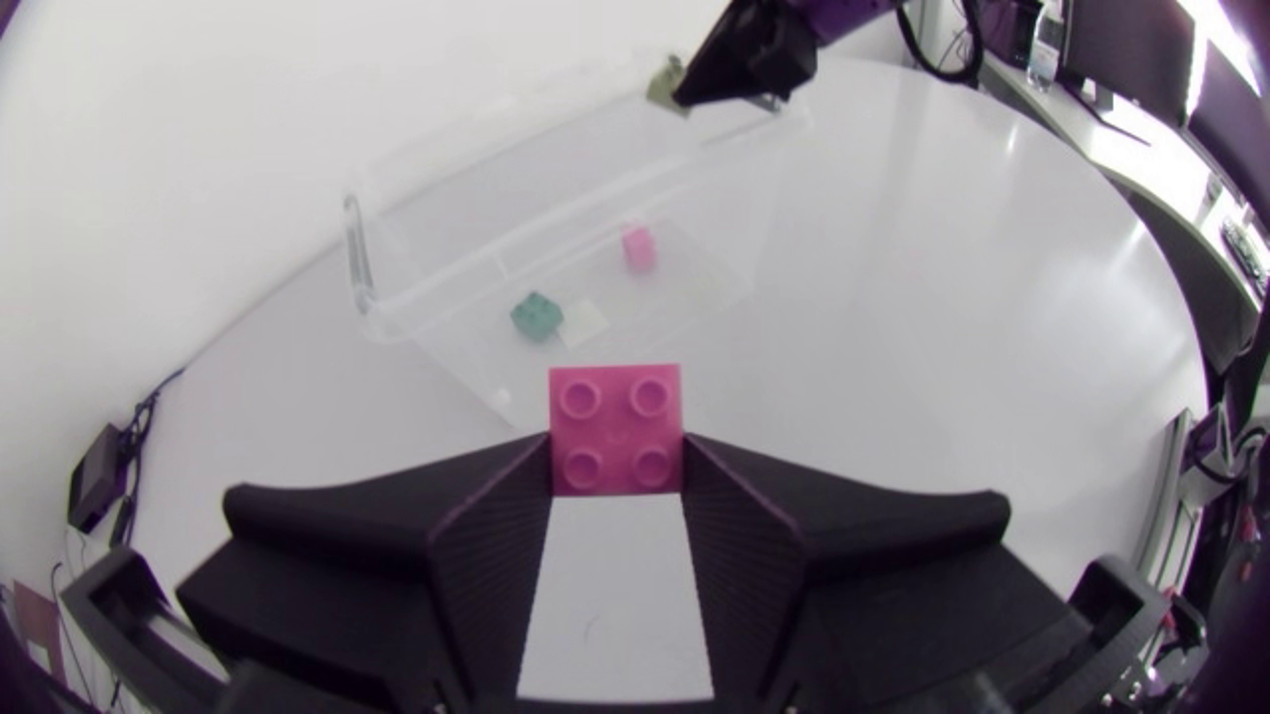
what is distance between the pink duplo brick located at (x=616, y=403) and the green brick located at (x=536, y=316)
Give it in centimeters. Round it.
Answer:
~27 cm
closest to cam between the pink duplo brick located at (x=616, y=403) and the green brick located at (x=536, y=316)?
Answer:
the pink duplo brick
Quick check: width of the pink duplo brick located at (x=616, y=403)? Give it in centimeters. Round it.
Answer:
~3 cm
